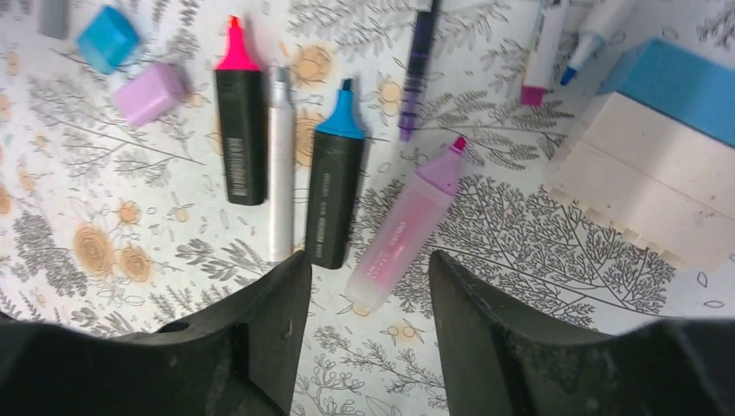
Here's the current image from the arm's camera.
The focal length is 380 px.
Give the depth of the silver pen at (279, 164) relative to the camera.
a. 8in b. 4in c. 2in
a.
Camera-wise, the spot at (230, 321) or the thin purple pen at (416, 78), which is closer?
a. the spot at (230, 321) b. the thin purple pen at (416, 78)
a.
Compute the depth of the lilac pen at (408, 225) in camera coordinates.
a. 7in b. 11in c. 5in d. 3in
a.
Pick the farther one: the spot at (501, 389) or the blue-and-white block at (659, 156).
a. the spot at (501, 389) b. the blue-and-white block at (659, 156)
b.
